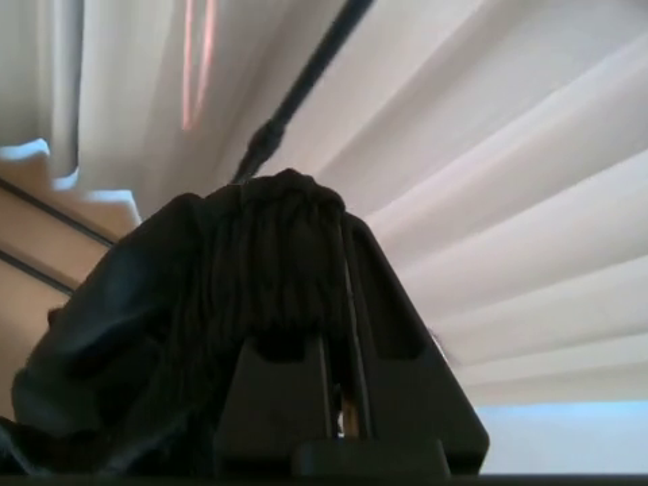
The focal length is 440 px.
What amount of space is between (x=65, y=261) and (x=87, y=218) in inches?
5.48

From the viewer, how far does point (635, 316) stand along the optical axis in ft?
2.77

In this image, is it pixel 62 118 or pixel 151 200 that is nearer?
pixel 62 118

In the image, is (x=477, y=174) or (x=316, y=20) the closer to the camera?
(x=316, y=20)

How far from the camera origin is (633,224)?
67.8cm

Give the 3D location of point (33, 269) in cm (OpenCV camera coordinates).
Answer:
(-74.0, 6.7, 105.6)

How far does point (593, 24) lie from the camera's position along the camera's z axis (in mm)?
485

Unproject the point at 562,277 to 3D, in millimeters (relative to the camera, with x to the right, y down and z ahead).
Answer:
(430, 62, 833)

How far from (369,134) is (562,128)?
0.961 ft

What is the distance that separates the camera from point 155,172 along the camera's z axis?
3.340 feet

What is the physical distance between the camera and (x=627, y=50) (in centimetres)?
48.7

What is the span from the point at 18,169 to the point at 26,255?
0.26m

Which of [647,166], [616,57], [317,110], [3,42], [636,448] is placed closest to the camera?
[616,57]

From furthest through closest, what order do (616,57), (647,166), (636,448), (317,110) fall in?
(636,448)
(317,110)
(647,166)
(616,57)

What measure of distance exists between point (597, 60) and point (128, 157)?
0.97 m

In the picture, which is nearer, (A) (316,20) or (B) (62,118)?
(A) (316,20)

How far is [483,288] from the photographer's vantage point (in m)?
0.96

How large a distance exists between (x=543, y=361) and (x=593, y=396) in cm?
16.6

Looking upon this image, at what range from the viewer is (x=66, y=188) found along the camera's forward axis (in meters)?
1.18

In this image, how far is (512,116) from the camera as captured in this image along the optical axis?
23.12 inches

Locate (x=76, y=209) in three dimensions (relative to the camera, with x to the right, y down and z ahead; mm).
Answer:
(-692, -93, 1173)

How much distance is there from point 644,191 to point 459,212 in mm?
265

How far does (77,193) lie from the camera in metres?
1.19
